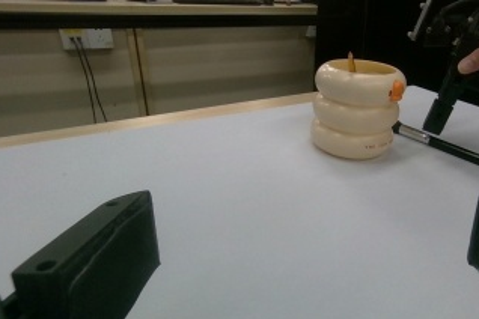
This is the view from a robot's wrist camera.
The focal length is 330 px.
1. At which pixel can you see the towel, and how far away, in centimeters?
I don't see any towel in this image.
2. Give a pixel on the cup, and its distance along the optical axis in centimeters.
(357, 109), 35.4 cm
